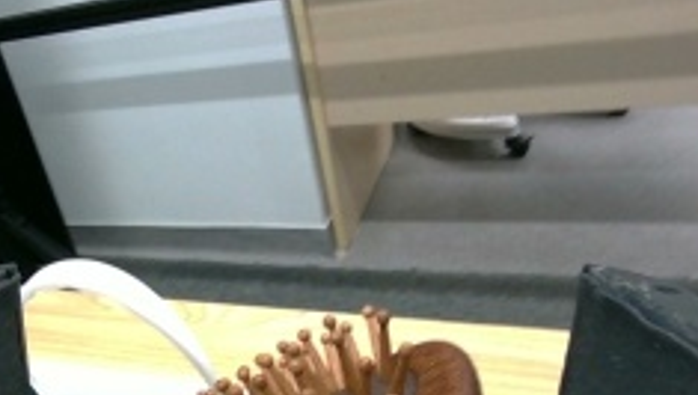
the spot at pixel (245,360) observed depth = 0.39 meters
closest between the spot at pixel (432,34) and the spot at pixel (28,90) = the spot at pixel (432,34)
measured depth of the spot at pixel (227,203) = 1.58 meters
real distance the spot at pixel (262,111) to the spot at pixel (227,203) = 0.28 meters
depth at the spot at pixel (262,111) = 1.42 meters
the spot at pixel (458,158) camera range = 1.90 meters
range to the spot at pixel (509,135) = 1.86 meters
